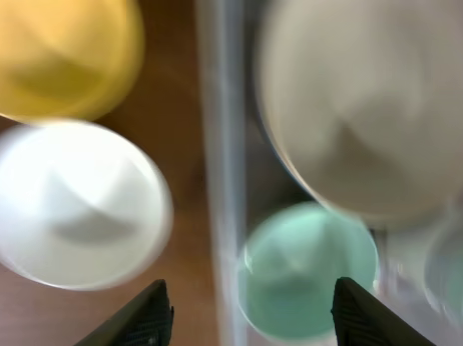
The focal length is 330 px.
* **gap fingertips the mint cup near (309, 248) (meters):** 0.22
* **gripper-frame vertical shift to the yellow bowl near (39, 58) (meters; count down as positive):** -0.05
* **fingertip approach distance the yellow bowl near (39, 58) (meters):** 0.18
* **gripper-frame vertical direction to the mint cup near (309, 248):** down
